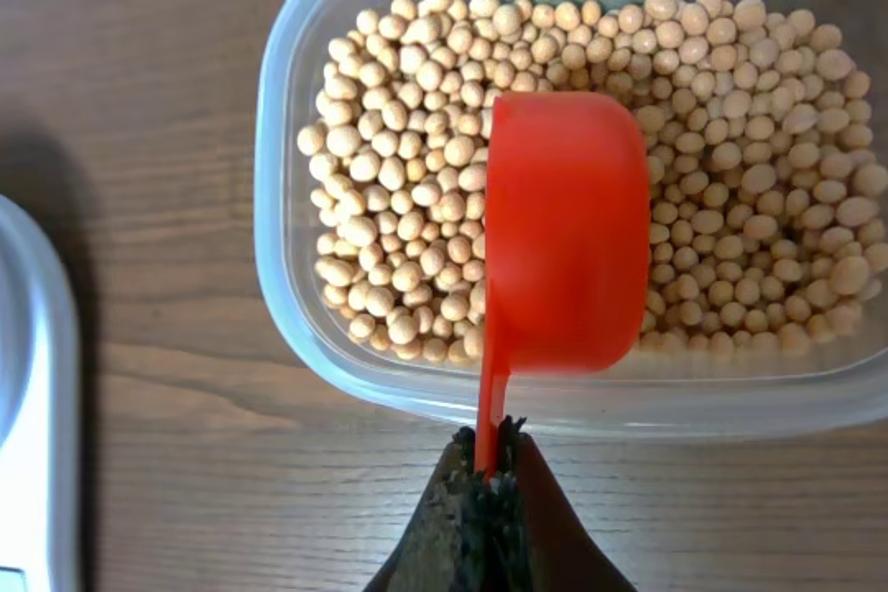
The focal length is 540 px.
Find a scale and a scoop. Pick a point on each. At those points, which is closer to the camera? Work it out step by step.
Scale: pixel (13, 309), depth ≈ 20.5 cm
Scoop: pixel (566, 227), depth ≈ 9.6 cm
Depths: 9.6 < 20.5
Answer: scoop
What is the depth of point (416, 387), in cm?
12.4
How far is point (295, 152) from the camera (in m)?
0.13
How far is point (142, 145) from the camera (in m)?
0.23
